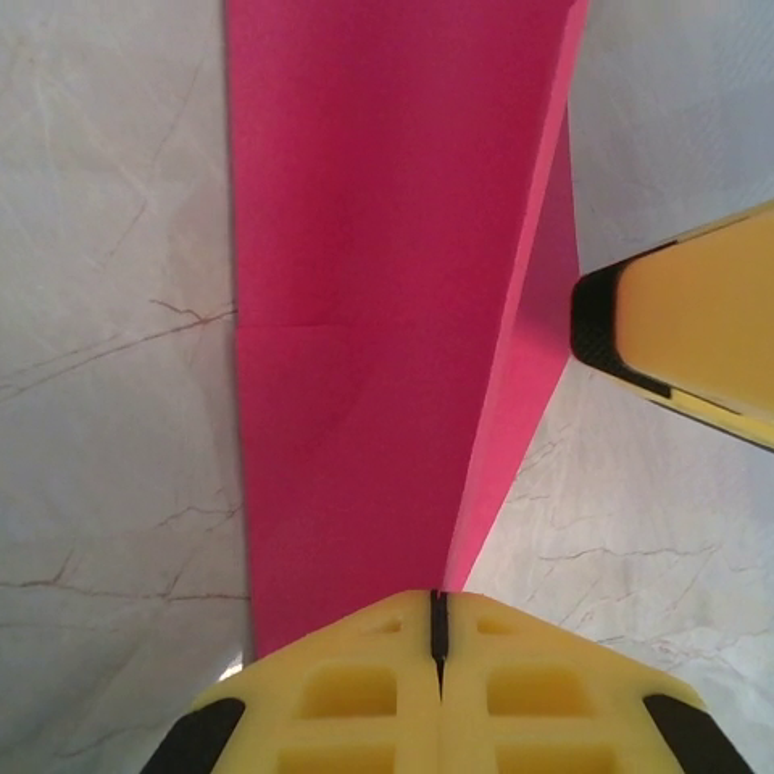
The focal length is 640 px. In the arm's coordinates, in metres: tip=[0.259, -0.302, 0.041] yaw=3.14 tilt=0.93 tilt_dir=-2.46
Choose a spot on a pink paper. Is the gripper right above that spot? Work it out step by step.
Pink paper: pixel (397, 121)
Spot straight below the gripper: (340, 600)
Offset right in the image ~ -0.007 m (as if seen from straight overhead; perspective puts the point's pixel right of the landing spot)
Offset up in the image ~ 0.075 m
Image right, in the arm's axes = (cos(yaw), sin(yaw)) = (cos(3.14), sin(3.14)) = (-1.000, 0.002)
Image up, in the arm's axes = (-sin(yaw), cos(yaw)) = (-0.002, -1.000)
Move = offset right * image right + offset up * image up = -0.007 * (-1.000, 0.002) + 0.075 * (-0.002, -1.000) = (0.007, -0.075) m
Target = tip + move = (0.259, -0.302) + (0.007, -0.075) = (0.266, -0.377) m
Length of the move = sqrt(0.007**2 + (-0.075)**2) = 0.075 m
Lined up (within 0.02 m)? 0.075 >= 0.02, so no
